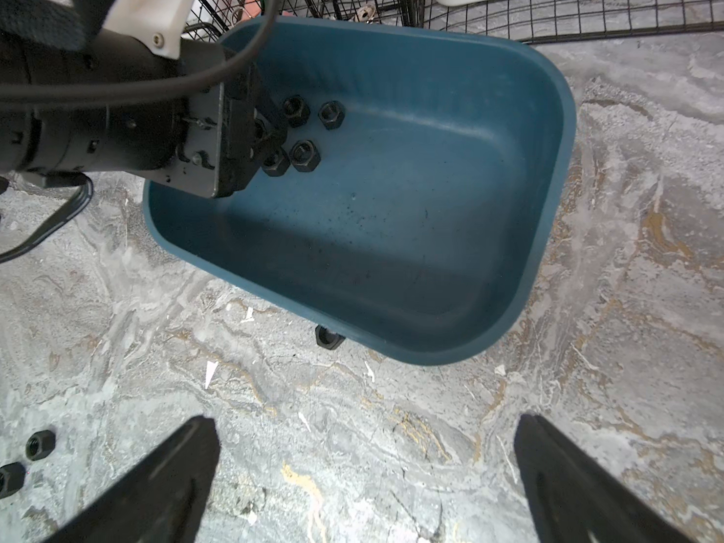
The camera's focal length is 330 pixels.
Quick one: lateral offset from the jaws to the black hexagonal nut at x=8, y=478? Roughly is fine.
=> 29cm left
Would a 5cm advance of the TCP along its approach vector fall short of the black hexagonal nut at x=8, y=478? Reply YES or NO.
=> YES
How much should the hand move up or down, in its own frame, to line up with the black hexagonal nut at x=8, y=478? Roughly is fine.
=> 19cm down
